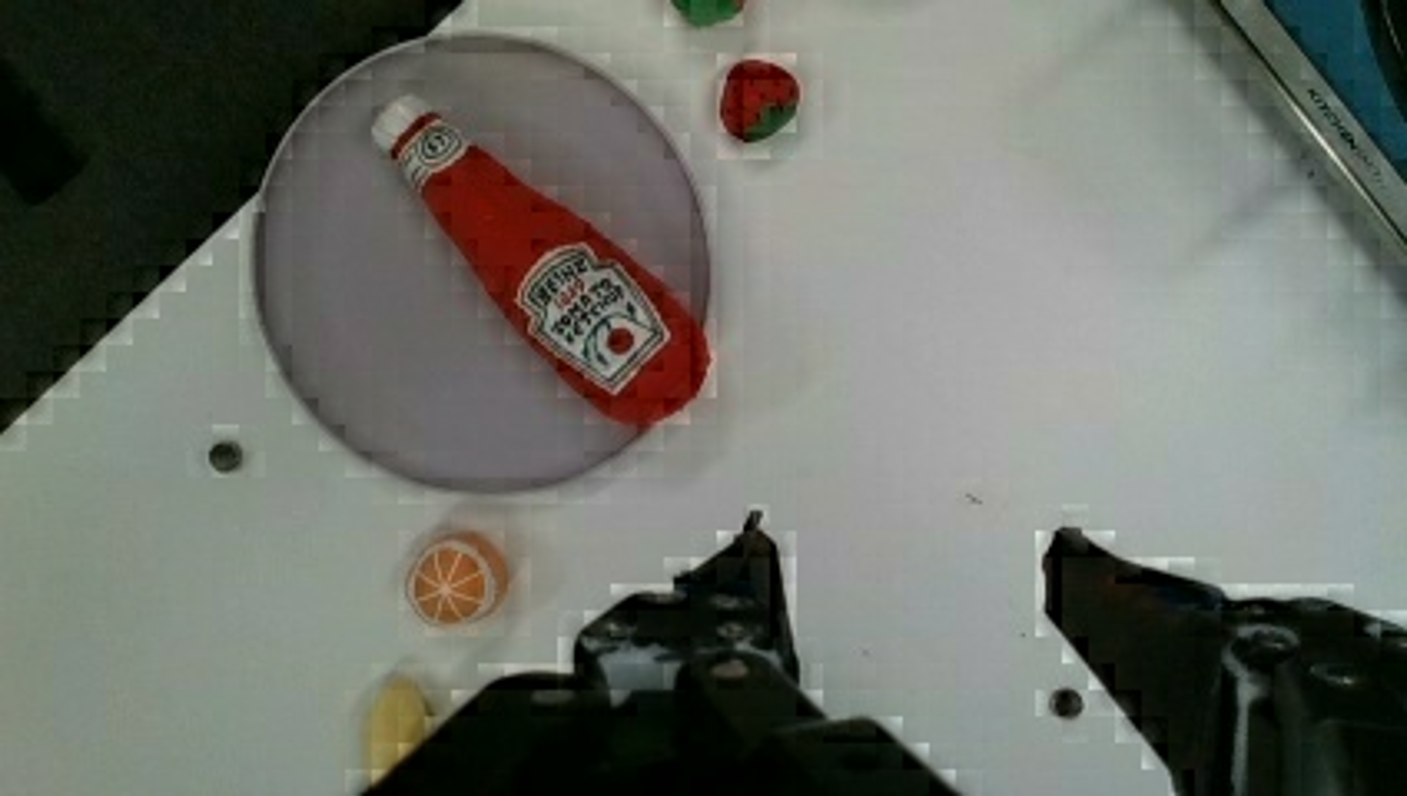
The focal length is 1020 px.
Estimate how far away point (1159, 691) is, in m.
0.142
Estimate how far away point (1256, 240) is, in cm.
56.9
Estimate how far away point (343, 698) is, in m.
0.553
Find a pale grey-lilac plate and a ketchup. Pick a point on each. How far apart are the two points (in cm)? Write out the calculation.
Pale grey-lilac plate: pixel (366, 373), depth: about 53.8 cm
Ketchup: pixel (549, 286), depth: about 49.6 cm
Difference across the image: about 11.0 cm
Depth difference = 53.8 - 49.6 = 4.2 cm
Distance = sqrt(difference across the image^2 + depth difference^2) = sqrt(11.0^2 + 4.2^2) = 11.8 cm
